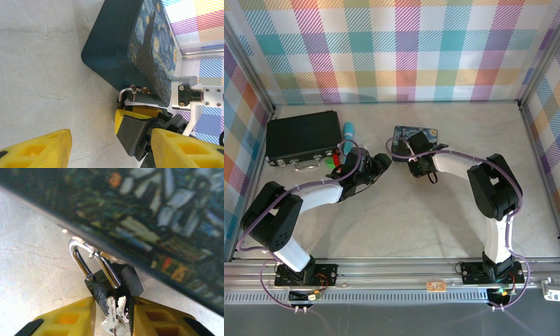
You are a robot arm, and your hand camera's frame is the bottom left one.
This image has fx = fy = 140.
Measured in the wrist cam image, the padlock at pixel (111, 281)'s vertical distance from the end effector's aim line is two centimetres up.
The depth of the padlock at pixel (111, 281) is eight centimetres.
